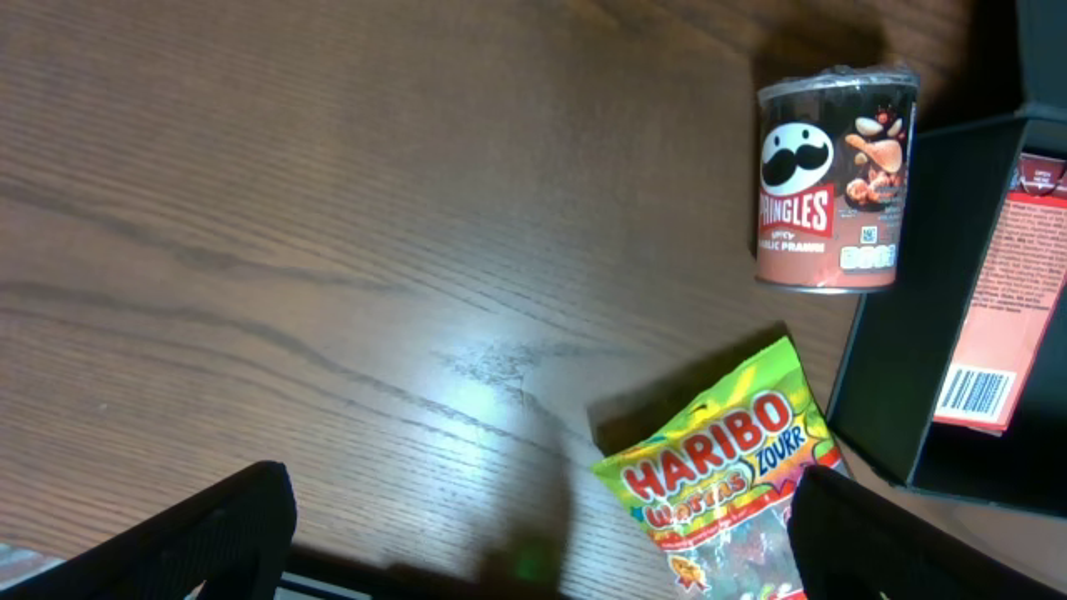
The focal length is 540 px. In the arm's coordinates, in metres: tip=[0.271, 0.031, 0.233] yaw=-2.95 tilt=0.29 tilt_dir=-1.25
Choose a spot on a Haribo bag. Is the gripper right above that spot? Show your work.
Haribo bag: at (732, 484)
Where the gripper would land: (550, 290)
Offset right in the picture: about 0.112 m
Offset up in the picture: about -0.110 m
Picture right, in the arm's axes = (cos(yaw), sin(yaw)) = (cos(-2.95), sin(-2.95)) = (-0.982, -0.190)
Picture up, in the arm's axes = (-sin(yaw), cos(yaw)) = (0.190, -0.982)
Move = offset right * picture right + offset up * picture up = 0.112 * (-0.982, -0.190) + (-0.110) * (0.190, -0.982) = (-0.131, 0.087) m
New position = tip + move = (0.271, 0.031) + (-0.131, 0.087) = (0.140, 0.118) m
Length of the move = sqrt((-0.131)^2 + 0.087^2) = 0.157 m
Lined up (within 0.02 m)? 0.157 >= 0.02, so no
